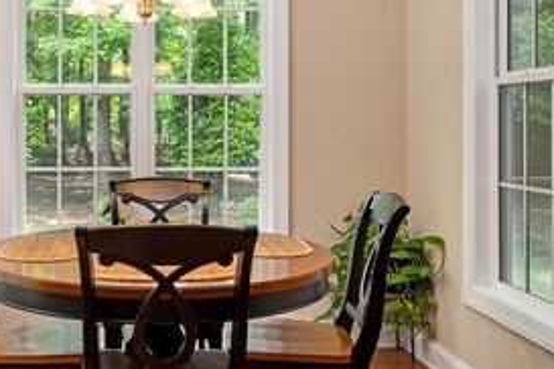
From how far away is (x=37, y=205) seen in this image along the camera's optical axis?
14.1 ft

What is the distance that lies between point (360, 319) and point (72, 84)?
220cm

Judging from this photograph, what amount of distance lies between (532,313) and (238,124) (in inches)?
72.2

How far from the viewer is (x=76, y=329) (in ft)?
9.40

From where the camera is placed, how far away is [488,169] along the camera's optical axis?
3686mm

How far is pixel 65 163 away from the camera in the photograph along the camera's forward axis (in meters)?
4.29

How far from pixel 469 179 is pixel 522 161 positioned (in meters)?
0.28

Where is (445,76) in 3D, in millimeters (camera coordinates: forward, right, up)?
(3945, 782, 520)

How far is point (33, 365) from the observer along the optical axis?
2532mm

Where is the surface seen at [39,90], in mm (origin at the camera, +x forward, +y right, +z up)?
(4215, -1282, 506)

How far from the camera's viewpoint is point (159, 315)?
228cm

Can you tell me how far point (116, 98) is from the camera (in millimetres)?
4314

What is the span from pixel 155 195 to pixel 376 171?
1383 millimetres

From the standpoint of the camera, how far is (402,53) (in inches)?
175

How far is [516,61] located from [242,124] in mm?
1508

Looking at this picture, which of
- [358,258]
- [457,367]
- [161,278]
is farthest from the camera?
[457,367]

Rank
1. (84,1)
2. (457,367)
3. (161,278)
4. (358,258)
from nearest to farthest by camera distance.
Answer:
(161,278) → (84,1) → (358,258) → (457,367)

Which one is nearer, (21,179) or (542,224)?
(542,224)

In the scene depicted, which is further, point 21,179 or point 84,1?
point 21,179

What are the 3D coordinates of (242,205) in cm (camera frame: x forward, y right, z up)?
(450, -20, -11)

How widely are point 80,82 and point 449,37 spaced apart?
1.91 metres

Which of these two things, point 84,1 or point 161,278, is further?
point 84,1

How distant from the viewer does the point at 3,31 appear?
4.08 metres
